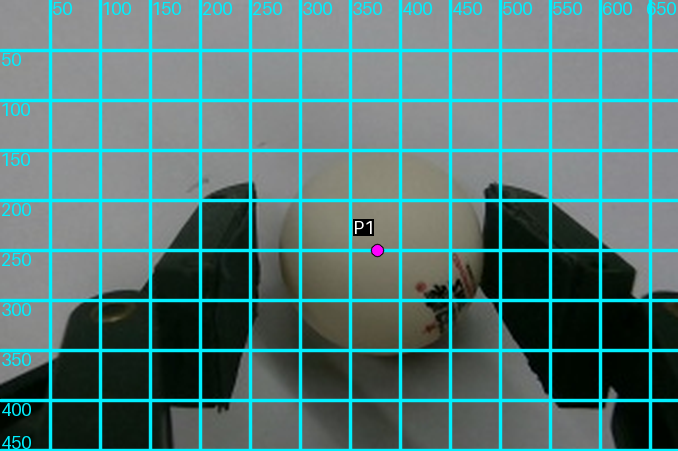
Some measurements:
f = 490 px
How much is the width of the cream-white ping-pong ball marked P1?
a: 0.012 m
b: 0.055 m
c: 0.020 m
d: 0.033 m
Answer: d
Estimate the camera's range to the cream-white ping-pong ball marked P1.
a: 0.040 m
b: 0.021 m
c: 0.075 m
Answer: c
